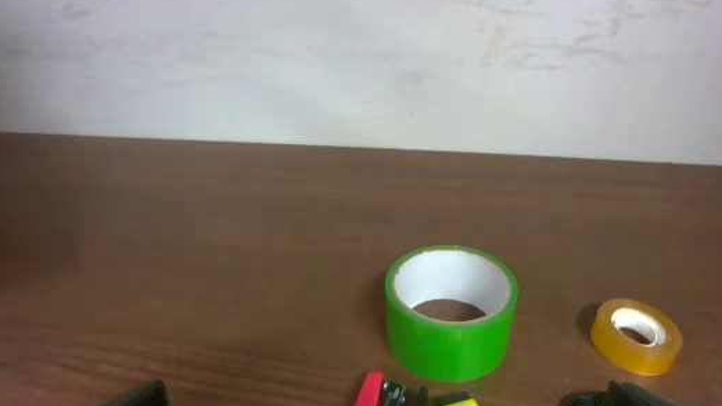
Q1. In a mirror-image copy of the picture, is the yellow tape roll at (636, 336) farther right than the green-edged tape roll at (452, 351)?
[A] yes
[B] no
A1. B

Q2. If the picture were mirrored vertically, on which side of the green-edged tape roll at (452, 351) would the yellow tape roll at (636, 336) show up, right or left?
[A] left
[B] right
A2. B

